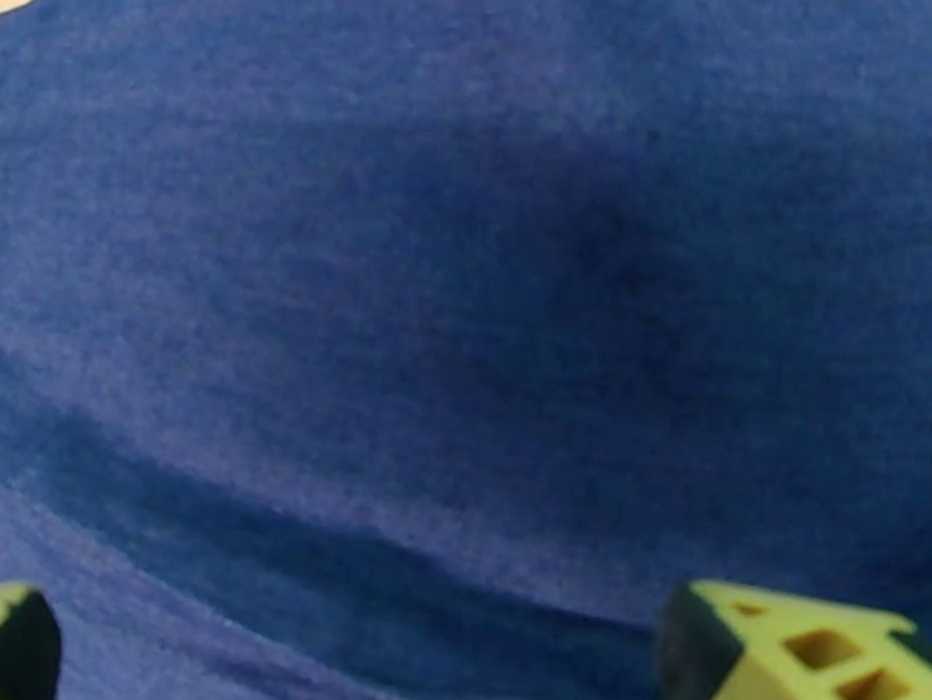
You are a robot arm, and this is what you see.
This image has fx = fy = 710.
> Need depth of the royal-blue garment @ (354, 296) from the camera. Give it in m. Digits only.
0.165
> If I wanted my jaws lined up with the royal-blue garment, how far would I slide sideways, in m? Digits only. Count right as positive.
-0.004
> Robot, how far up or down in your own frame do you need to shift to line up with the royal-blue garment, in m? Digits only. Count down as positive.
-0.008
